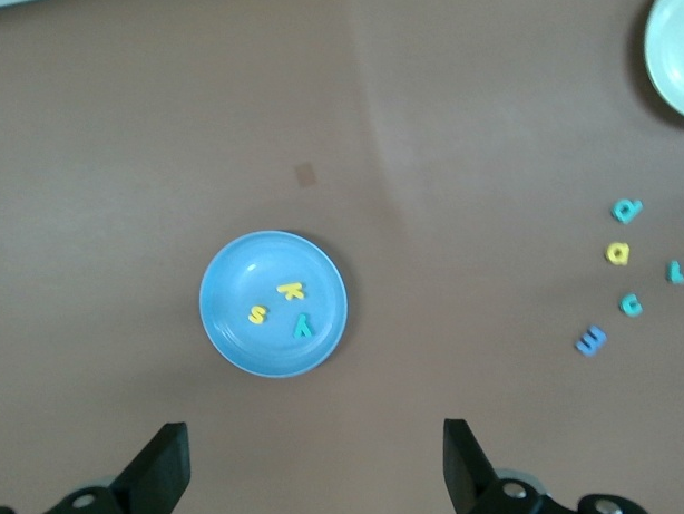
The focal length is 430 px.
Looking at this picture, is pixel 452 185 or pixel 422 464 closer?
pixel 452 185

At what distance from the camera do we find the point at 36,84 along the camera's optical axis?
58.5 cm

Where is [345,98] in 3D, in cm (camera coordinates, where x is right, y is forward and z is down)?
(0.5, 56.0, -20.4)

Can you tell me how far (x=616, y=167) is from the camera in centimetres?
54.8

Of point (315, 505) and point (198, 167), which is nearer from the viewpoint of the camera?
point (198, 167)

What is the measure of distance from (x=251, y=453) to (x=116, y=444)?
20.6 centimetres

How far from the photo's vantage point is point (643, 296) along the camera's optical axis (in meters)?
0.564

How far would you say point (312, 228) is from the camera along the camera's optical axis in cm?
58.2

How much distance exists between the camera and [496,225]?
22.31 inches

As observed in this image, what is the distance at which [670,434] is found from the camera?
22.97 inches

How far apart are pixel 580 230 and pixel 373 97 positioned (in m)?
0.321

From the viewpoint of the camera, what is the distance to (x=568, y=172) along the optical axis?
55.3 centimetres

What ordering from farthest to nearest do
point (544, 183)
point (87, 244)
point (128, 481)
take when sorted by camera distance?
1. point (87, 244)
2. point (544, 183)
3. point (128, 481)

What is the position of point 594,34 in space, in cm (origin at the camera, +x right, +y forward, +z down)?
(31.2, 53.2, -27.5)

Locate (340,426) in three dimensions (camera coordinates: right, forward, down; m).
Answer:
(-0.002, 0.614, 0.243)

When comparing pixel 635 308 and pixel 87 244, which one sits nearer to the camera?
pixel 635 308

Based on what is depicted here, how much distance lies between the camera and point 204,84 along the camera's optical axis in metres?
0.570

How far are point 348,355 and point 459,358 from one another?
0.504 feet

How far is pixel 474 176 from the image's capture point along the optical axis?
22.09 inches

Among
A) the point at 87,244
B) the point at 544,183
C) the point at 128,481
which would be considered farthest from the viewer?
the point at 87,244

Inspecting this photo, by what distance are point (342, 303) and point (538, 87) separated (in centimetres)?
37.2

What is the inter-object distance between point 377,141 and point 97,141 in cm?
37.9

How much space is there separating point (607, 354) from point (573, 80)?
0.361 m
